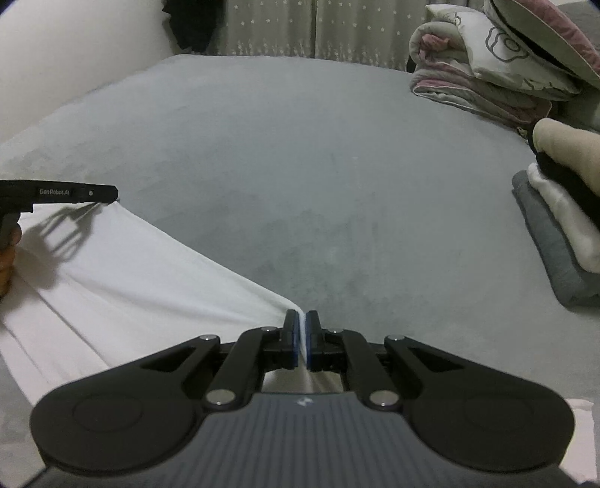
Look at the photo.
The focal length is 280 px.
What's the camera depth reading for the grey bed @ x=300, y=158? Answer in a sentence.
The camera is separated from the grey bed @ x=300, y=158 by 308 millimeters.

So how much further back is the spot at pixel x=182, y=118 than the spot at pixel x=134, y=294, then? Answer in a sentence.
How much farther the spot at pixel x=182, y=118 is than the spot at pixel x=134, y=294 from the camera: 259 millimeters.

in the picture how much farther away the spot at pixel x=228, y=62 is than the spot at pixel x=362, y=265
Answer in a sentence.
Along the viewing axis, the spot at pixel x=228, y=62 lies beyond the spot at pixel x=362, y=265 by 825 millimeters.

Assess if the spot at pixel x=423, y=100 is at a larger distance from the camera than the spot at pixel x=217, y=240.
Yes.

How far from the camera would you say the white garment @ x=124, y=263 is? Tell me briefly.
The camera depth at the white garment @ x=124, y=263 is 181 millimeters.

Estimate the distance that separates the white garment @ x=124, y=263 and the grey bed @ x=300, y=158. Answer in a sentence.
Taking depth into account, the white garment @ x=124, y=263 and the grey bed @ x=300, y=158 are 217 millimeters apart.

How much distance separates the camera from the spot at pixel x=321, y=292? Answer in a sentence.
Along the camera's viewing axis, the spot at pixel x=321, y=292 is 177 millimeters out.

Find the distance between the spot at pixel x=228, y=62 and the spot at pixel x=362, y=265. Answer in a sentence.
The distance from the spot at pixel x=228, y=62 to the spot at pixel x=362, y=265 is 1238 millimeters.

